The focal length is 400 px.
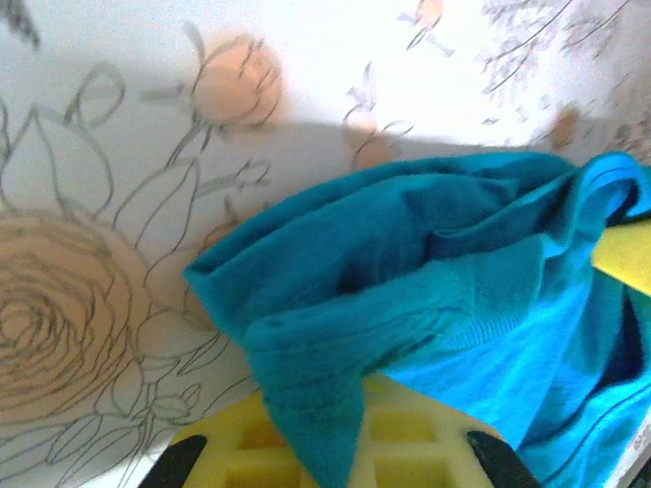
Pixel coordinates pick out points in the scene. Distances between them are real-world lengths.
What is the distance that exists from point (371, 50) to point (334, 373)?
0.074 metres

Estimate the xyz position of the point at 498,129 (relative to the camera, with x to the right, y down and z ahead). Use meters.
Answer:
(0.057, -0.039, 0.133)

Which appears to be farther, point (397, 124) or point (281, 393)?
point (397, 124)

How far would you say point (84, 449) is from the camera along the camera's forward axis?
0.253 feet

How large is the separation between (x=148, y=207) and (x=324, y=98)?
45 mm

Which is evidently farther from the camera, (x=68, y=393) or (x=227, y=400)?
(x=227, y=400)

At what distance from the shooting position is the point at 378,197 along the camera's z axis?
0.097 meters

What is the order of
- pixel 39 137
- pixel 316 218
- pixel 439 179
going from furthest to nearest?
1. pixel 439 179
2. pixel 316 218
3. pixel 39 137

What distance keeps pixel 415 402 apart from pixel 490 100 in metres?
0.099

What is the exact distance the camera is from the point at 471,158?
12.3 cm

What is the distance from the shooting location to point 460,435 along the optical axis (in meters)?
0.062

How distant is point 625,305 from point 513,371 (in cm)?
8.4

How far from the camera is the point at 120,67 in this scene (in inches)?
2.57

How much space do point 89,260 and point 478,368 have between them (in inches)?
4.46

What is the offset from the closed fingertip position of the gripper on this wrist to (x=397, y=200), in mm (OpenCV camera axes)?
(16, -45, 7)

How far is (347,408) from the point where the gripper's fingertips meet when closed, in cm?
2.5

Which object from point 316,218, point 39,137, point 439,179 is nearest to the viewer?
point 39,137

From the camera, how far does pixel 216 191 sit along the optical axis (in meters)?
0.080

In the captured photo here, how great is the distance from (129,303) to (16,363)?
2.0 centimetres

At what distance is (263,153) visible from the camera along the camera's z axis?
0.084 metres

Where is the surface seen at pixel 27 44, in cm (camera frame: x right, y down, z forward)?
(-4.4, -3.0, 5.8)

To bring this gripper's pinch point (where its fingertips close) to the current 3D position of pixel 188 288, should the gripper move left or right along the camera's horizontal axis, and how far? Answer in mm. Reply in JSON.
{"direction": "left", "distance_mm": 31}

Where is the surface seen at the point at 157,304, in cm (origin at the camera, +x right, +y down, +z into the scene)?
(-3.4, 1.2, 7.9)

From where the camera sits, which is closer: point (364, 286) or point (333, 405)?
point (333, 405)

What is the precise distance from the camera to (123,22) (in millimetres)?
64

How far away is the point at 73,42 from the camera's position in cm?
6.1

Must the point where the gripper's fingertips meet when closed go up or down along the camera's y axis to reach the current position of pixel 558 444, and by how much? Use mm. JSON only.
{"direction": "down", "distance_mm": 54}
